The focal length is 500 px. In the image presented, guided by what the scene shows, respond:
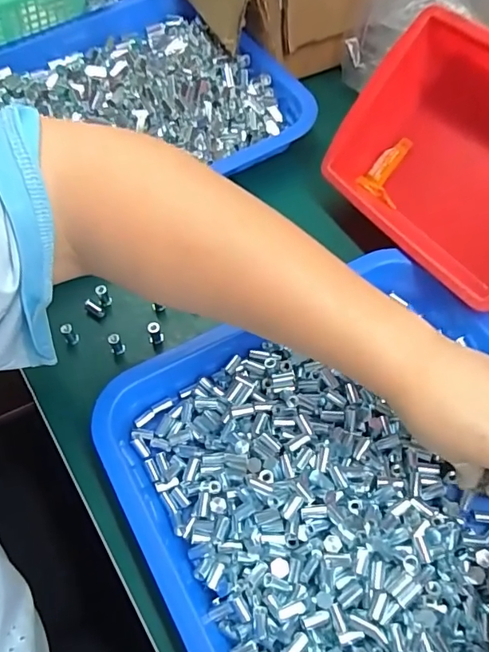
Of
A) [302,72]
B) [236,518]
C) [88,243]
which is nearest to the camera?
[88,243]

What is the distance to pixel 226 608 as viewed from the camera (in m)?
0.29

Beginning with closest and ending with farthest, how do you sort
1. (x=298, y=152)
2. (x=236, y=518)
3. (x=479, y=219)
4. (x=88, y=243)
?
1. (x=88, y=243)
2. (x=236, y=518)
3. (x=479, y=219)
4. (x=298, y=152)

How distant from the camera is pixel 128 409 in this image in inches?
14.30

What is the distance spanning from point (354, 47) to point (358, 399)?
14.66 inches

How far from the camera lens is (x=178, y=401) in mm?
380

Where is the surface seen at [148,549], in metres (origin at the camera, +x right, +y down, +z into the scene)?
(-0.064, 0.150, 0.309)

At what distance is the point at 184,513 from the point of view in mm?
330

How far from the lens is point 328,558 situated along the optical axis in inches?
11.40

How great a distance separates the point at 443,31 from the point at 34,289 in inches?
14.52

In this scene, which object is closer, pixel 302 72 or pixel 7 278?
pixel 7 278

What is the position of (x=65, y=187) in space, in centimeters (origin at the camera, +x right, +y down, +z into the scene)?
(-8.9, -6.6, 25.4)

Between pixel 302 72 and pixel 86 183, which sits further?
pixel 302 72

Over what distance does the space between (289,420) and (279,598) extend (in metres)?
0.12

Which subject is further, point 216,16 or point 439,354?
point 216,16

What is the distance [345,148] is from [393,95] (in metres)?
0.05

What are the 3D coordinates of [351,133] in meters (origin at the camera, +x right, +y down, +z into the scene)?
(0.089, -0.159, 0.465)

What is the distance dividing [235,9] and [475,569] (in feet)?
1.74

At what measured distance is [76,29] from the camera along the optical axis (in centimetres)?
64.8

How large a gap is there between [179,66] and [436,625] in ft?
1.87

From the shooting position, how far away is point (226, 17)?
55.0 cm

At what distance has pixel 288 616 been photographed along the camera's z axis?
0.907 ft

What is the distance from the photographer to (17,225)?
0.24m
